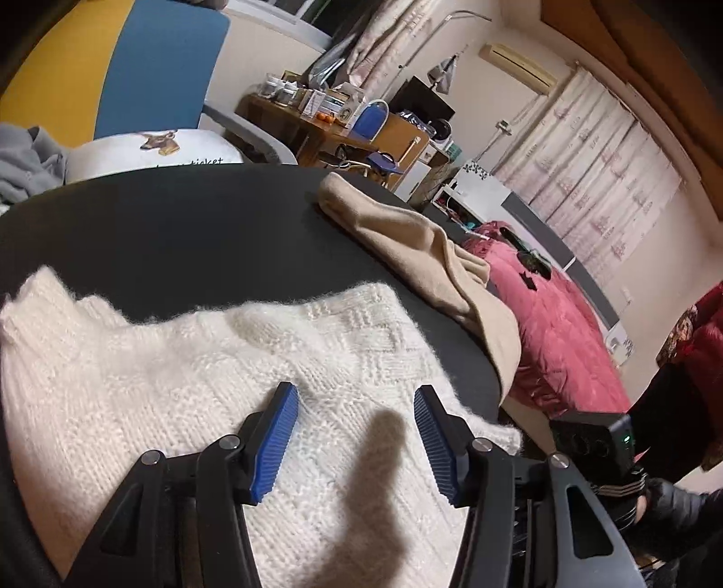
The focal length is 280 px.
What is the depth value of the spot at (525,204)? I need it in cm. Digits only. 215.5
How far does the spot at (521,311) sit from the beige garment located at (420,258)? I need it in cm. Digits only. 68.7
Do you have the pink bed in sight? Yes
Where in the image can you see a white cushion? (153,149)
